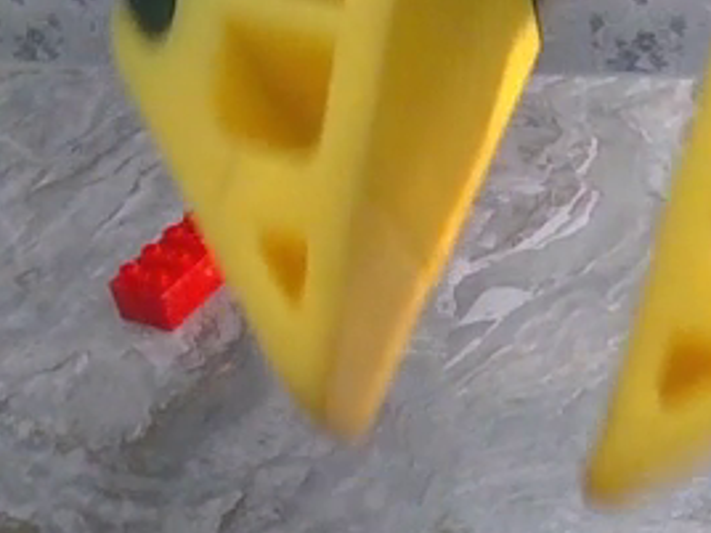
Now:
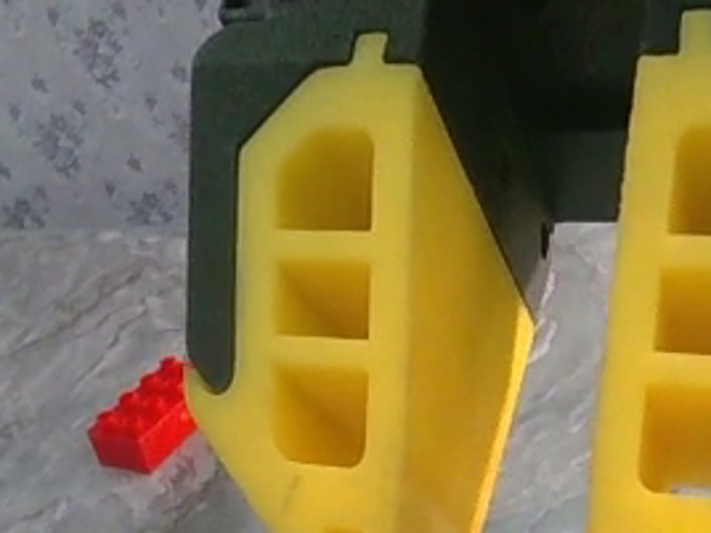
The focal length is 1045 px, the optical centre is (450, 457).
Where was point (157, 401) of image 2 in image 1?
[181, 255]
